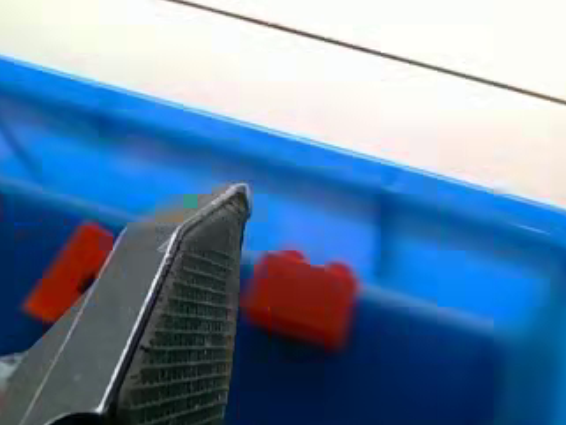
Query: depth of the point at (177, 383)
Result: roughly 7.1 cm
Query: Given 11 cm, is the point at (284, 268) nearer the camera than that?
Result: no
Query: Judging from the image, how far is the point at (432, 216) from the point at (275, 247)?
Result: roughly 5.5 cm
